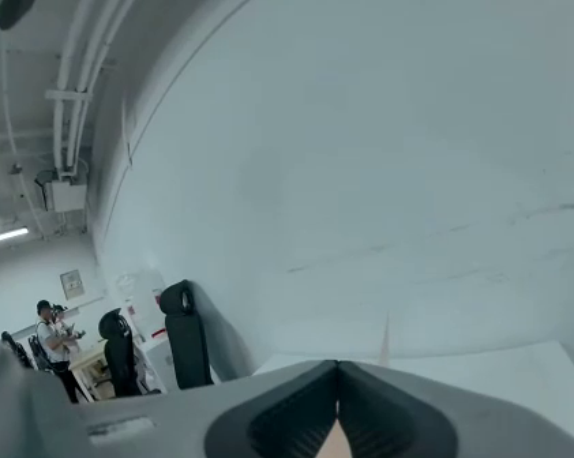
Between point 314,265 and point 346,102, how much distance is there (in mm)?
444

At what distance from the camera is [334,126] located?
495 mm

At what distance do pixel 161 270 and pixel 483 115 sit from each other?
1709 mm

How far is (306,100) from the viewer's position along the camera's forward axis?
0.54m

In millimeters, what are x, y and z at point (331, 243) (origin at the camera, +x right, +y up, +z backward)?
(119, -37, -539)

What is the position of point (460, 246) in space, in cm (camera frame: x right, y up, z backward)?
(36.8, -2.8, -34.0)

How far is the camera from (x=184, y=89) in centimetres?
92.6

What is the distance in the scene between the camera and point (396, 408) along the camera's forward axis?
0.05 m

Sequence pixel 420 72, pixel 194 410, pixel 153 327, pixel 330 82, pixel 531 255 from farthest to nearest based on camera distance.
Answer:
1. pixel 153 327
2. pixel 330 82
3. pixel 420 72
4. pixel 531 255
5. pixel 194 410

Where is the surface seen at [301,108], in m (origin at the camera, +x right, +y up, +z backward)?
(0.029, 0.339, -0.548)

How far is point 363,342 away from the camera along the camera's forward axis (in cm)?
51.2

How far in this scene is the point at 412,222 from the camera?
1.325ft

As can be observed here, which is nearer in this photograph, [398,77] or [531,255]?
[531,255]

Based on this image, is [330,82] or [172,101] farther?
[172,101]

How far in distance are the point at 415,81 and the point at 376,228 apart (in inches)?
14.28

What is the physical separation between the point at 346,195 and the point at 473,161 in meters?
0.30

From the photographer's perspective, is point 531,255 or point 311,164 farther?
point 311,164

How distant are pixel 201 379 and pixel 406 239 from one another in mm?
1062

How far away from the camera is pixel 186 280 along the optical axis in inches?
40.88

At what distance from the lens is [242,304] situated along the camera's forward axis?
82.5 centimetres

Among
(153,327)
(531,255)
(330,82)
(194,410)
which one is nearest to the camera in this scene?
(194,410)

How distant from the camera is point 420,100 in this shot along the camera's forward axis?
14.19 inches

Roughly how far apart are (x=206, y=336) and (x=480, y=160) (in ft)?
4.62
